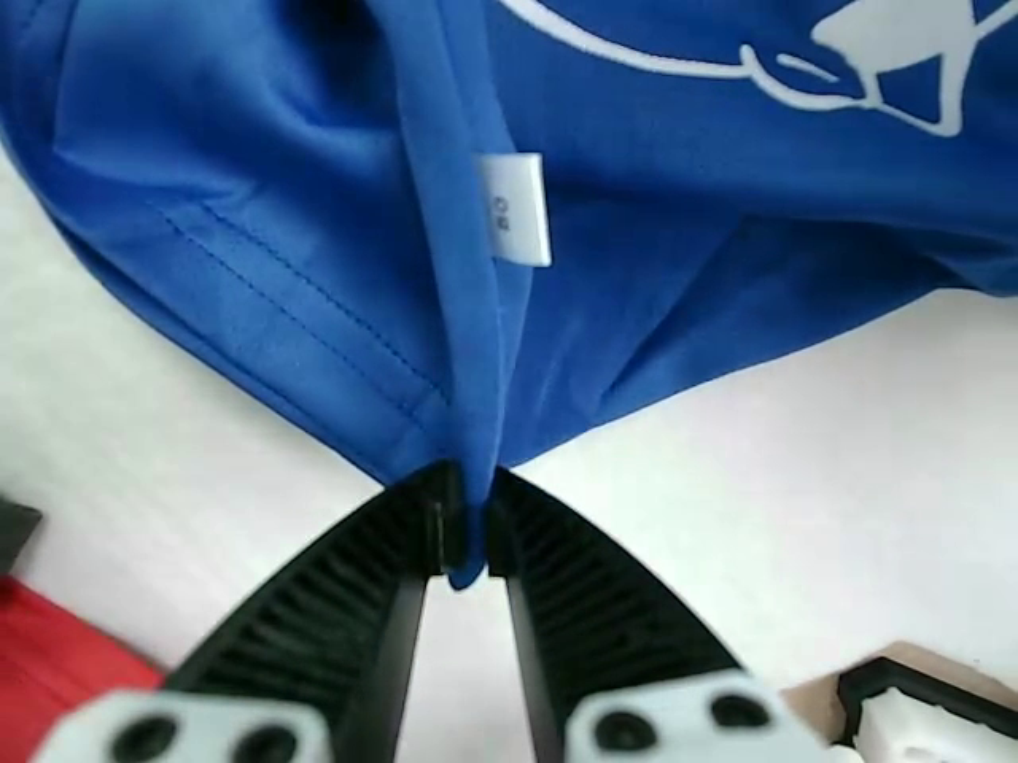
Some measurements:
Determine whether the white tag is narrower than 22 mm. -> yes
Could you tell me how long the white tag is in the real world? -> That's around 21 mm.
